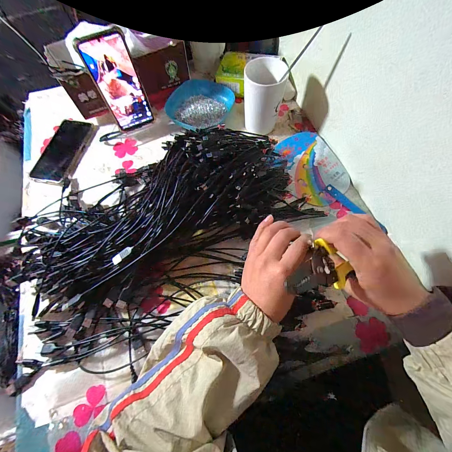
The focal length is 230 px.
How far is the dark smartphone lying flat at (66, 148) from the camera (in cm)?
50.0
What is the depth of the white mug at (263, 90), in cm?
46.2
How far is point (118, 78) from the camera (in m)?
0.43
